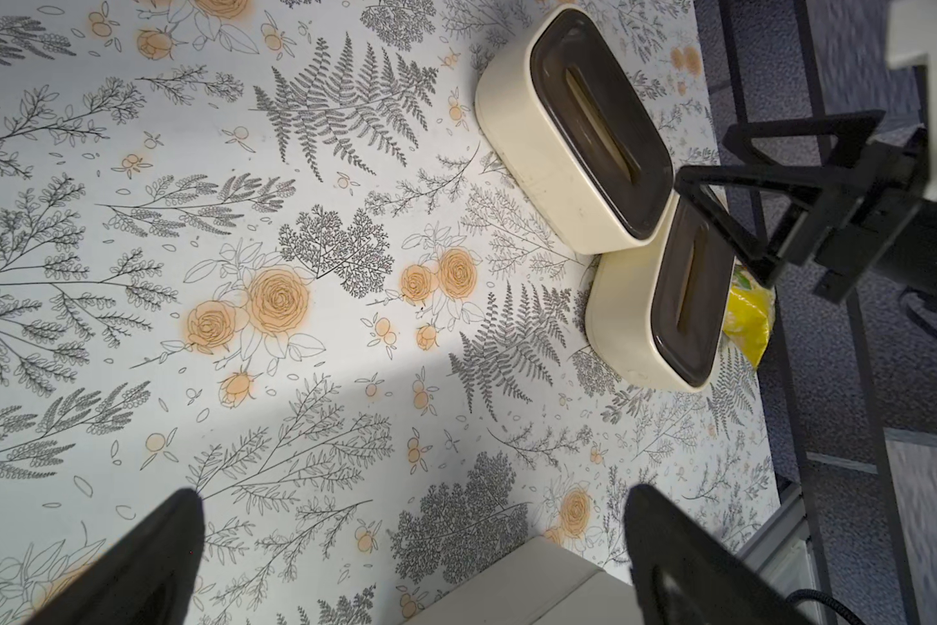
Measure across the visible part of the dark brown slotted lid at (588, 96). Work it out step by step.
Physical size ≈ 18.6 cm
Opposite edges: (547, 28), (661, 216)
Apparent size = √((661 − 547)² + (216 − 28)²) = 220 px
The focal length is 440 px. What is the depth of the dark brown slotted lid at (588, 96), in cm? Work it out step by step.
Depth = focal length × physical size / apparent size = 440 × 18.6 / 220 = 37.2 cm
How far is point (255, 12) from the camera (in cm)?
29.5
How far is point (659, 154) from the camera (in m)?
0.401
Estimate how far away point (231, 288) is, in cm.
26.8
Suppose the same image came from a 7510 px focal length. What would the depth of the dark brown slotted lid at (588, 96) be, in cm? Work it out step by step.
Depth = focal length × physical size / apparent size = 7510 × 18.6 / 220 = 634.9 cm
